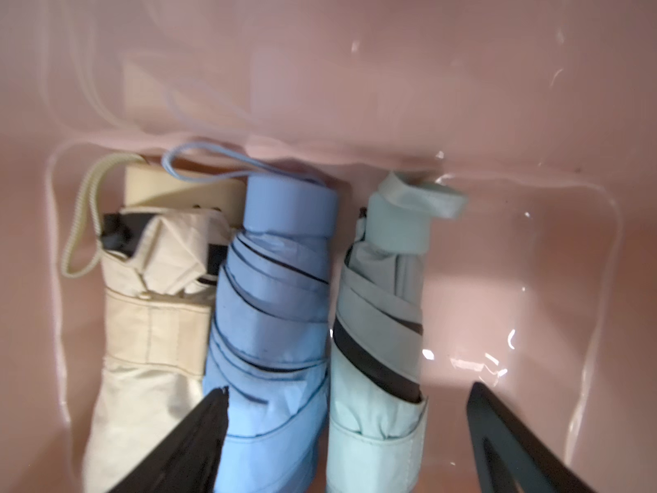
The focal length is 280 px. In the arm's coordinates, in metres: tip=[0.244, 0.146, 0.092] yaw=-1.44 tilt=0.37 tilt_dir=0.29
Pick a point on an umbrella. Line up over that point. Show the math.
Umbrella: pixel (379, 403)
Going straight down, the gripper lands at: (349, 366)
Error right in the picture: about 0.013 m
Error up in the picture: about -0.013 m
Picture right, in the arm's axes = (cos(yaw), sin(yaw)) = (cos(-1.44), sin(-1.44)) = (0.130, -0.991)
Picture up, in the arm's axes = (-sin(yaw), cos(yaw)) = (0.991, 0.130)
Move = error right * picture right + error up * picture up = 0.013 * (0.130, -0.991) + (-0.013) * (0.991, 0.130) = (-0.011, -0.015) m
Target = tip + move = (0.244, 0.146) + (-0.011, -0.015) = (0.233, 0.131) m
Distance to move = sqrt((-0.011)^2 + (-0.015)^2) = 0.019 m
Lined up before the move (within 0.02 m)? 0.019 < 0.02, so yes
